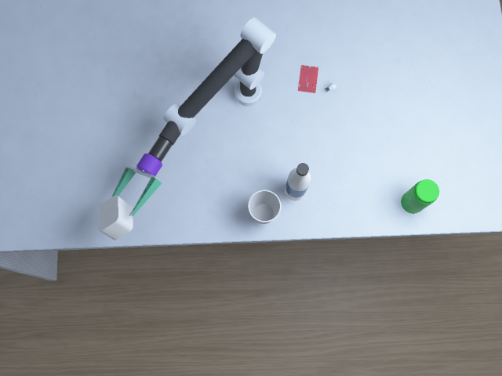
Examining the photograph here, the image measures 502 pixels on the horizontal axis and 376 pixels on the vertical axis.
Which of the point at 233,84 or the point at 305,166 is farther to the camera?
the point at 233,84

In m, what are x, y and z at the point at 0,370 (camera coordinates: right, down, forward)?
(-1.005, 0.734, 2.288)

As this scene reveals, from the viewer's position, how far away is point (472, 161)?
5.472ft

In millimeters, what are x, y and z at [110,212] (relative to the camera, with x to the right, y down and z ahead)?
(-365, 64, 1481)

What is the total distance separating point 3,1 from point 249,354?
156.6 centimetres

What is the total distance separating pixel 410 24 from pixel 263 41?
621 millimetres

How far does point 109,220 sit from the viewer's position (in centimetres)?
146.6

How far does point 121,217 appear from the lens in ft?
4.803

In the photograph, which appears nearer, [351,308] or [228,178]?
[228,178]

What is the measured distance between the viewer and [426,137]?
1.685m

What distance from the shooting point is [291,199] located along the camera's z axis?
162.7 centimetres

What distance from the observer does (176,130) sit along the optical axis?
5.074ft

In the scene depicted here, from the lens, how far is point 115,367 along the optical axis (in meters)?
2.295

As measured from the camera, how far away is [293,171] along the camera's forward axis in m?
1.483

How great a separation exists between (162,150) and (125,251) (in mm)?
993

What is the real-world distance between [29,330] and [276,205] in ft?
4.408

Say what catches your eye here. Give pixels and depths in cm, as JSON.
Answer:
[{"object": "jar", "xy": [420, 196], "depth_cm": 148.8}, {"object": "bottle", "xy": [297, 182], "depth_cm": 147.8}]

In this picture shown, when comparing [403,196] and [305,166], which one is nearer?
[305,166]
